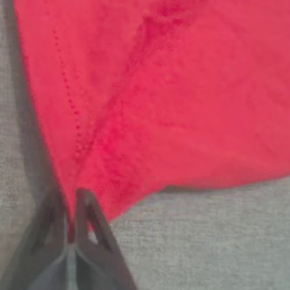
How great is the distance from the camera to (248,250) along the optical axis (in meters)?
0.137

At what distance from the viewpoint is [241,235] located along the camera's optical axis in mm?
137

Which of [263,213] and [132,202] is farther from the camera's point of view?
[263,213]

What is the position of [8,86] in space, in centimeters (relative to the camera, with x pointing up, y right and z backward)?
(1.9, -4.4, -10.9)

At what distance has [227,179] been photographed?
136 mm

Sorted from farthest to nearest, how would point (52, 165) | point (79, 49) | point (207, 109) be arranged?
point (207, 109)
point (79, 49)
point (52, 165)

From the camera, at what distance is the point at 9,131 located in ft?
0.344

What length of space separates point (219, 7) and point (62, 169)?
10.5 centimetres

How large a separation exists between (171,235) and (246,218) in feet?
0.112

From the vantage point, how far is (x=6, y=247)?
95 mm

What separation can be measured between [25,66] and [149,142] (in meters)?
0.049

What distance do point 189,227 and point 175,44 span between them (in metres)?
0.072

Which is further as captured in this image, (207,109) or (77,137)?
(207,109)

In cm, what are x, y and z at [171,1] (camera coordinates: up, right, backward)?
(5.6, 0.9, -14.6)

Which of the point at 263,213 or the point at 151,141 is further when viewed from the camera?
the point at 263,213

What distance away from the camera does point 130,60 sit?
0.425 ft

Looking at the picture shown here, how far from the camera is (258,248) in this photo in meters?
0.139

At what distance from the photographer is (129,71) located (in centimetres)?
13.0

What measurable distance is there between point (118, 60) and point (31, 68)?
0.031 meters

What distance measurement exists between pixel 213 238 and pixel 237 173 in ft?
0.086

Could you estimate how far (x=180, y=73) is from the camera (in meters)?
0.142

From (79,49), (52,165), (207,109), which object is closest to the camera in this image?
(52,165)

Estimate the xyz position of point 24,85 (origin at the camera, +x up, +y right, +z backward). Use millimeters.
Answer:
(20, -40, -112)
